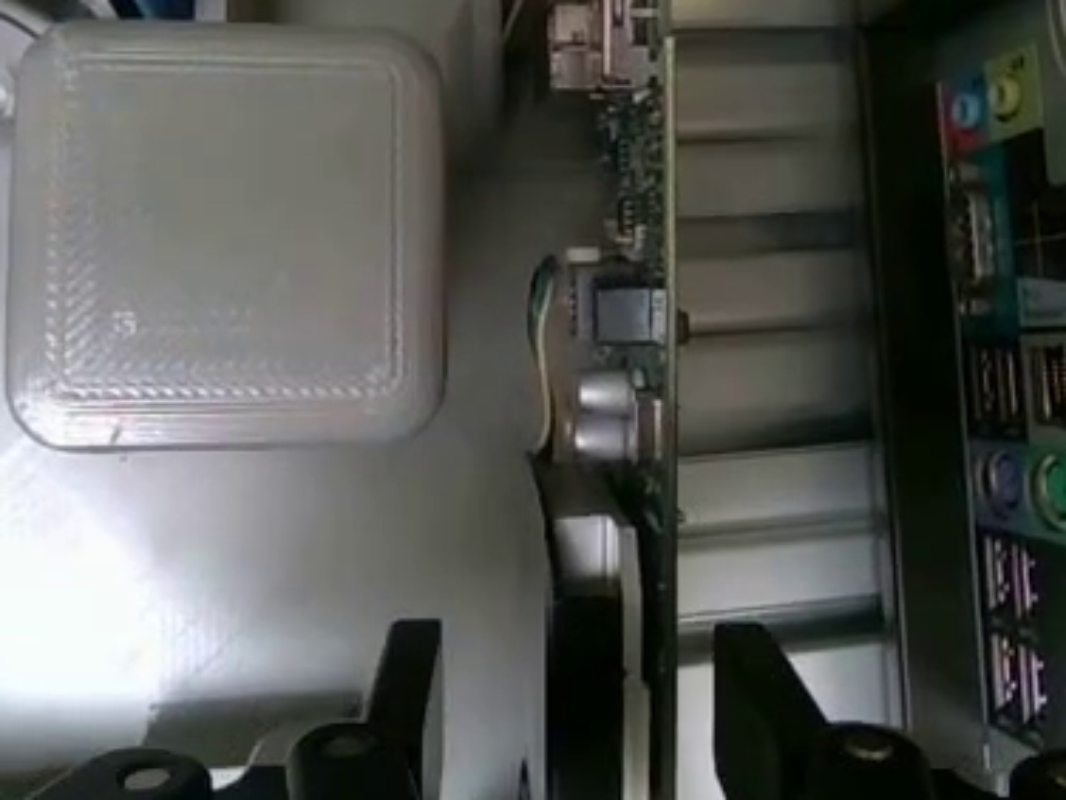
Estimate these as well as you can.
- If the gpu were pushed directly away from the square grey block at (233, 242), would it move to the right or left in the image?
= right
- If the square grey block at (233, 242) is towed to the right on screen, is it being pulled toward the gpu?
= yes
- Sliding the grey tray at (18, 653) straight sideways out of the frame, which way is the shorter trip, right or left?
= left
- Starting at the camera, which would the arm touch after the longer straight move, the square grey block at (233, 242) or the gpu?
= the gpu
